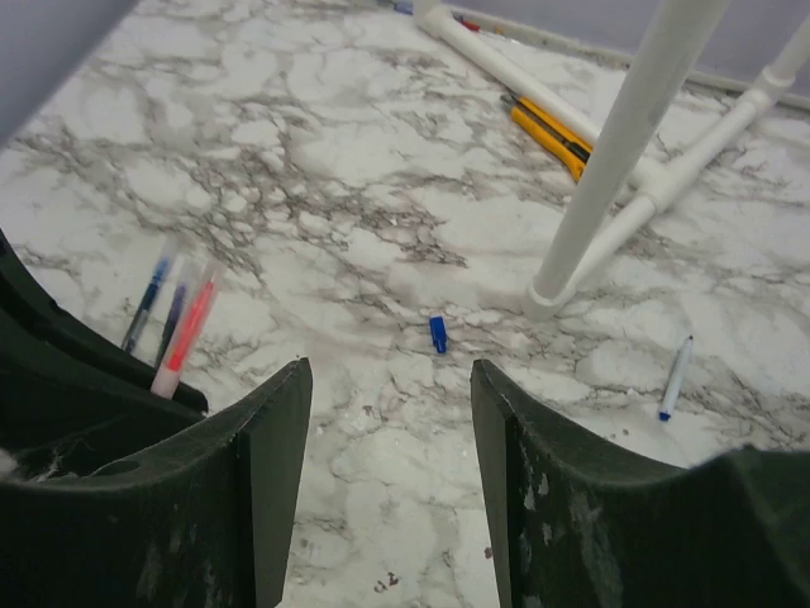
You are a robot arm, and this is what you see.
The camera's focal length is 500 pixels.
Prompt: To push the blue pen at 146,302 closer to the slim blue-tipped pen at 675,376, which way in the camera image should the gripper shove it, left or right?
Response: right

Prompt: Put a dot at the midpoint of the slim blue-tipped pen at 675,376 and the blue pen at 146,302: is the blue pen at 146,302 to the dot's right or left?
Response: left

